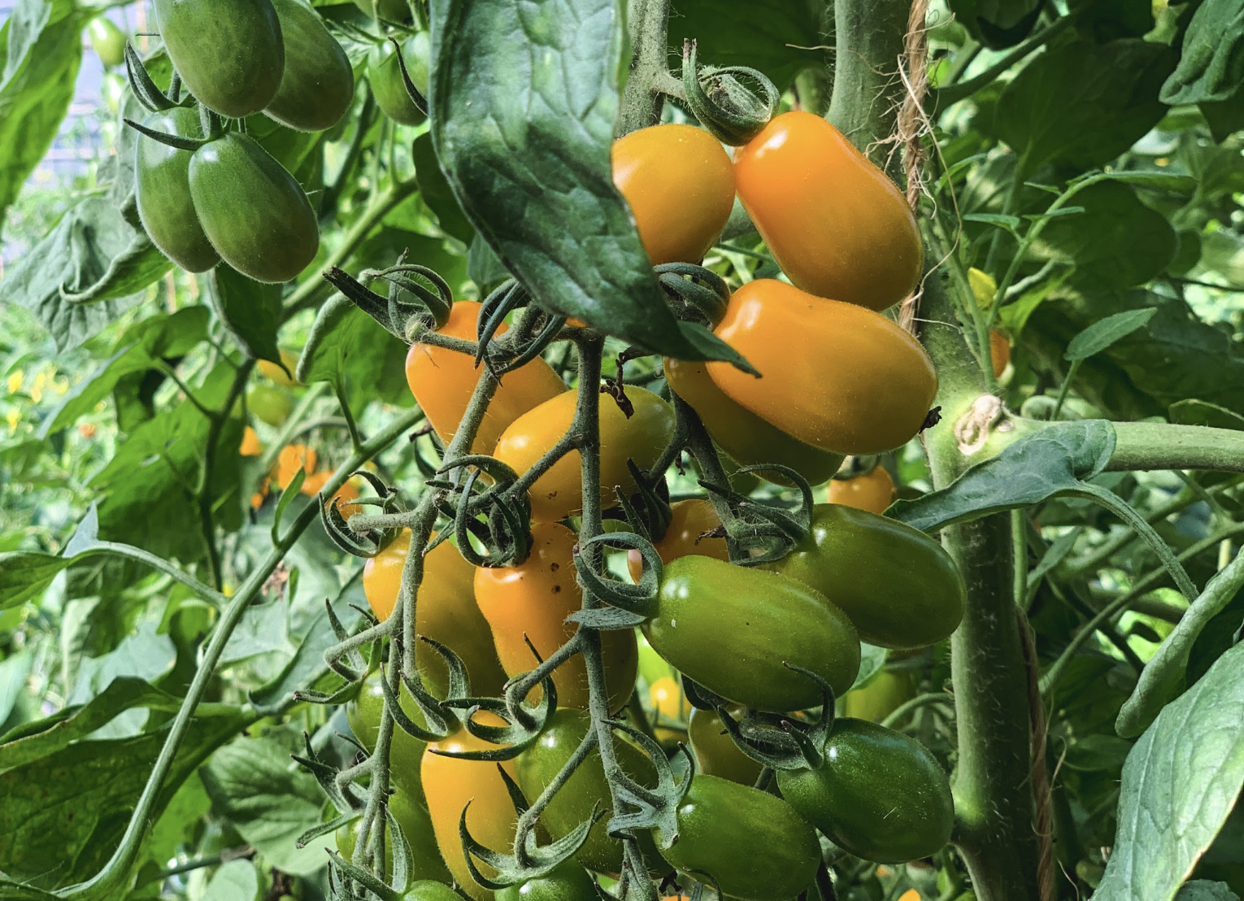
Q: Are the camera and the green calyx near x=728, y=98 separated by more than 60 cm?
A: no
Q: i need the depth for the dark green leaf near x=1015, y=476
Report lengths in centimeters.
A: Around 35.4 cm.
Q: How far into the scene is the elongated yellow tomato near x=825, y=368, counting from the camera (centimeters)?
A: The elongated yellow tomato near x=825, y=368 sits about 31.7 cm away.
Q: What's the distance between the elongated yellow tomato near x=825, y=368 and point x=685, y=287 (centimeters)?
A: About 3.2 cm.
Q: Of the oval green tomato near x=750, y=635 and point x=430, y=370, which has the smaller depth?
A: It looks like the oval green tomato near x=750, y=635 is nearer.
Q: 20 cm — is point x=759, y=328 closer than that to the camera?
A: no
